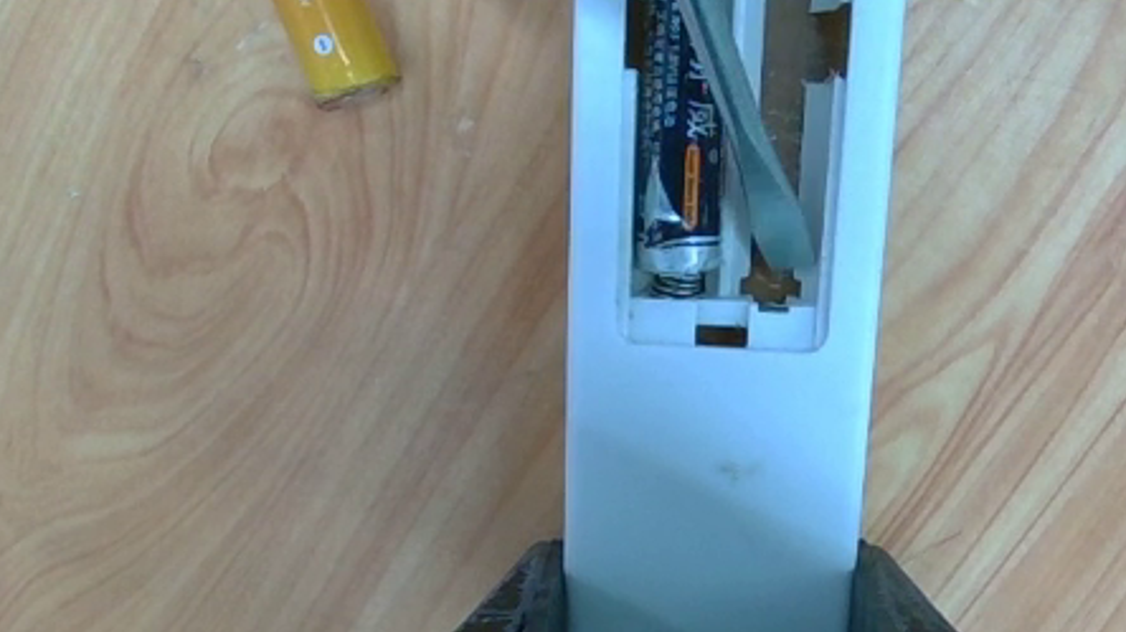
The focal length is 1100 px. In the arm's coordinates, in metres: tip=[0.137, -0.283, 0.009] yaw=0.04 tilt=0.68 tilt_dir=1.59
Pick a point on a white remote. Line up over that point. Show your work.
White remote: at (718, 455)
Where the gripper would land: (709, 567)
Error right in the picture ~ 0.001 m
Error up in the picture ~ 0.020 m
Picture right, in the arm's axes = (cos(yaw), sin(yaw)) = (cos(0.04), sin(0.04)) = (0.999, 0.040)
Picture up, in the arm's axes = (-sin(yaw), cos(yaw)) = (-0.040, 0.999)
Move = error right * picture right + error up * picture up = 0.001 * (0.999, 0.040) + 0.020 * (-0.040, 0.999) = (0.000, 0.020) m
Target = tip + move = (0.137, -0.283) + (0.000, 0.020) = (0.137, -0.263) m
Distance to move = sqrt(0.000**2 + 0.020**2) = 0.02000 m
Lined up before moving (within 0.02 m)? 0.02000 >= 0.02, so no
